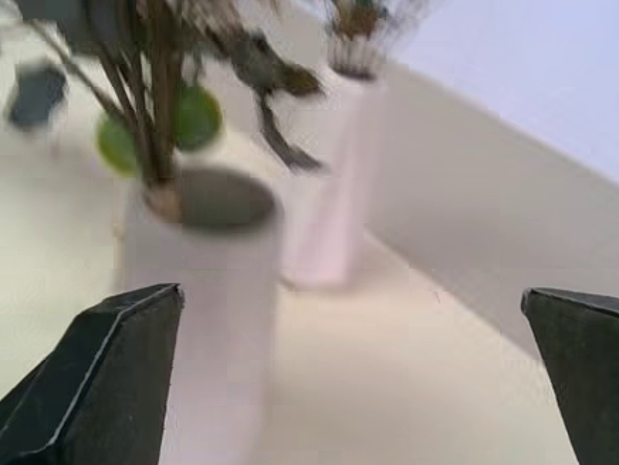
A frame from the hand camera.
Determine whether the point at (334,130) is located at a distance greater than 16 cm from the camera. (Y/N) Y
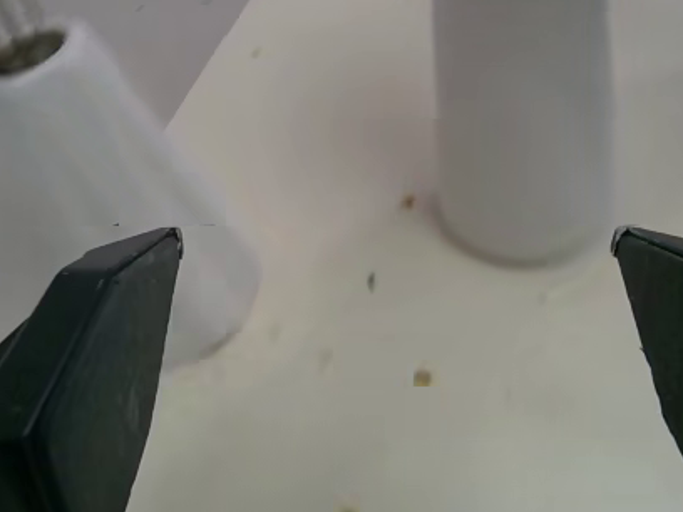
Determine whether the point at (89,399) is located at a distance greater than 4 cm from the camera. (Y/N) Y
